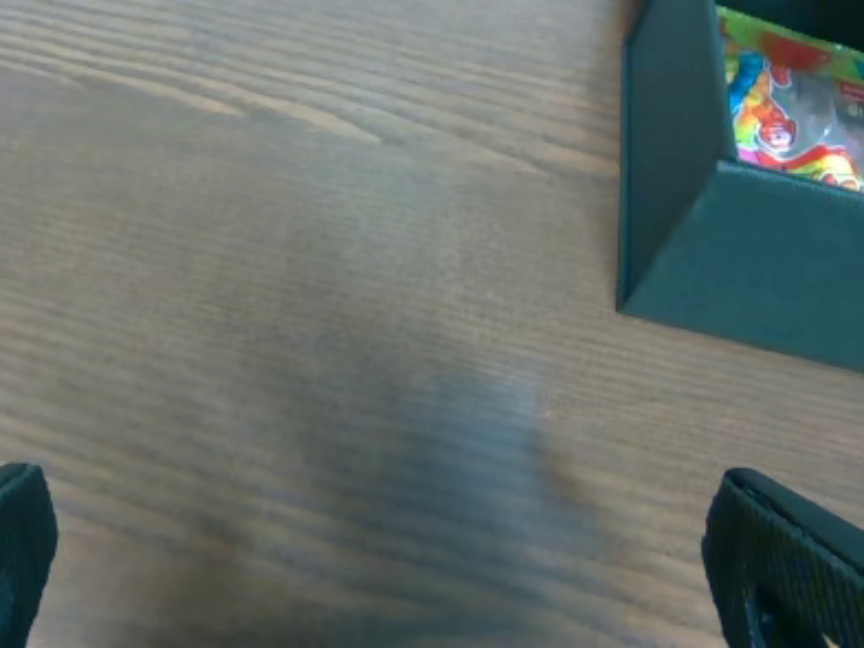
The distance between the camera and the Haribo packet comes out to 31.7 cm.
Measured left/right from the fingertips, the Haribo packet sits 20.7 cm right.
